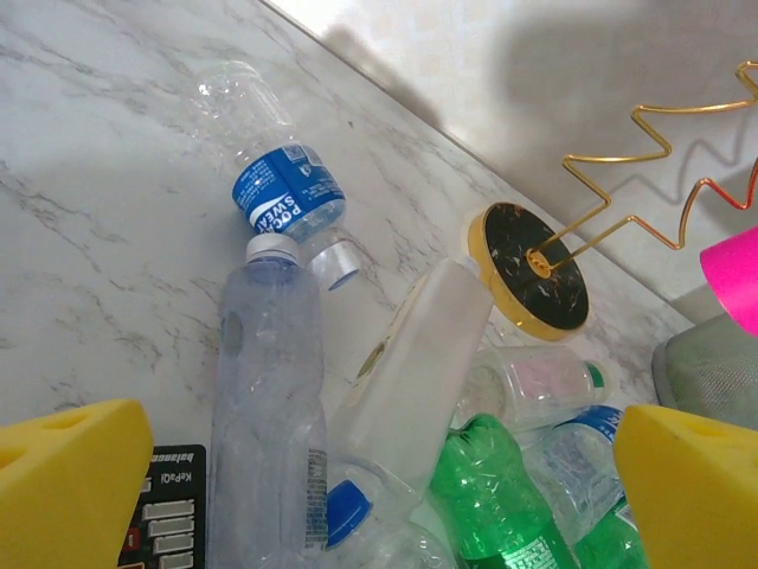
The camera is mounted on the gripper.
Operator: With y pointing up, when moving the mouse from the white bottle seen at x=421, y=368 to the green bottle seen at x=503, y=498, is the vertical offset positive or negative?
Robot: negative
Operator: If a level laser beam moves downward across the image from its top, which of the white bottle seen at x=421, y=368 or the green bottle seen at x=503, y=498 does it cross first?
Robot: the white bottle
